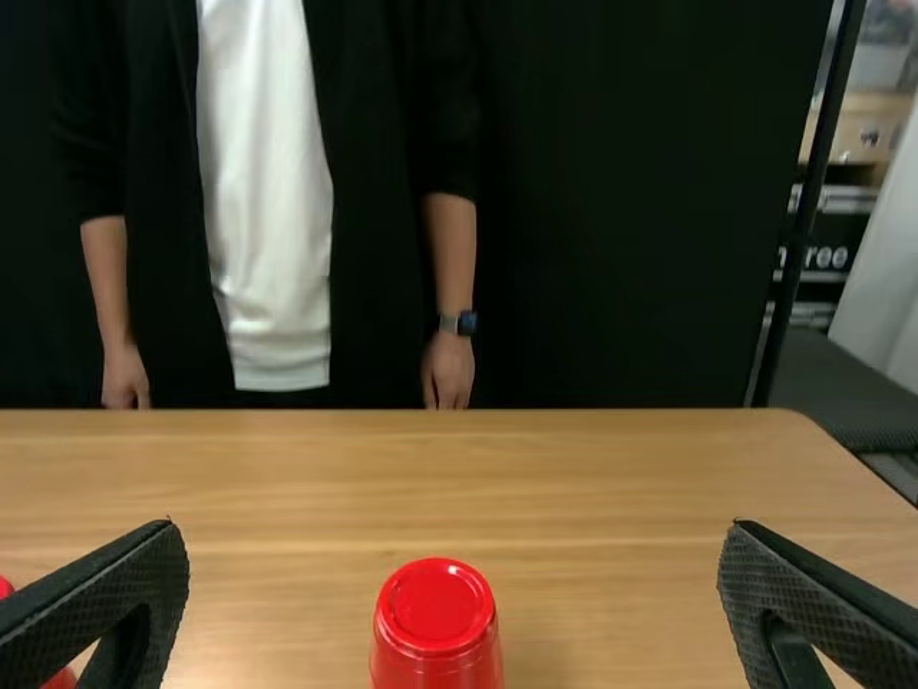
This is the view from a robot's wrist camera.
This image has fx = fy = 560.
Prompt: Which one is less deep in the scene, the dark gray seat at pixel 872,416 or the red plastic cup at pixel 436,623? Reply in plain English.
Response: Between the dark gray seat at pixel 872,416 and the red plastic cup at pixel 436,623, the lens is nearest to the red plastic cup.

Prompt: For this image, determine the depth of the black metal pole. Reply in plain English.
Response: The distance from the camera to the black metal pole is 84.3 cm.

